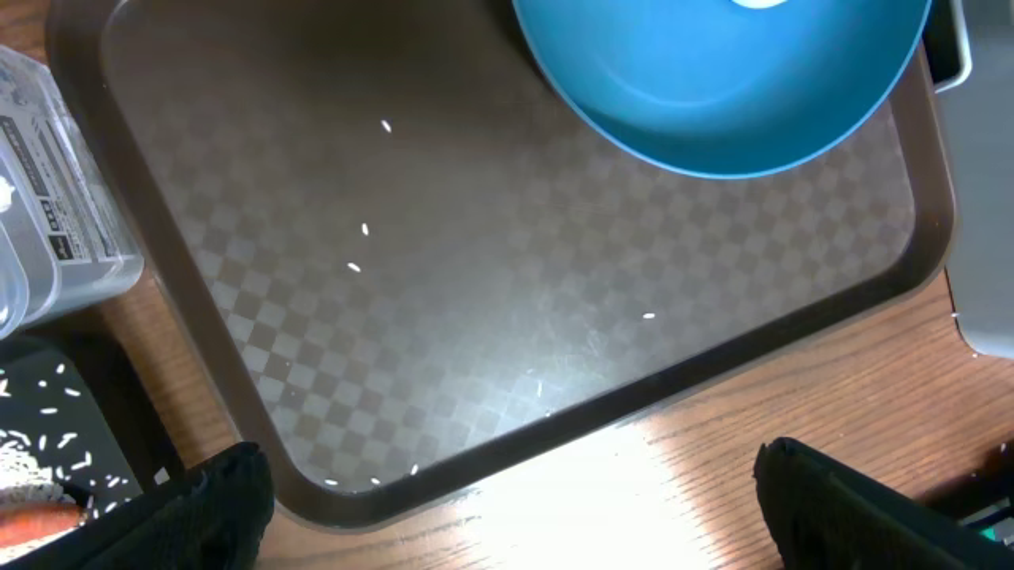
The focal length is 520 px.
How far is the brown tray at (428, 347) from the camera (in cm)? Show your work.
Real size ≈ 42.3 cm
Edge pixels: (152, 264), (940, 264)
Size in the image = 940 - 152 = 788 px
Depth = focal length × real size / size in the image = 520 × 42.3 / 788 = 27.9 cm
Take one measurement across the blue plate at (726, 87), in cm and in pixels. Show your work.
Real size ≈ 15.5 cm
Edge pixels: (558, 89), (889, 89)
Size in the image = 889 - 558 = 331 px
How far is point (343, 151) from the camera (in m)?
0.26
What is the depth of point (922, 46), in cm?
27.6
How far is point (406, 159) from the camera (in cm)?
26.1
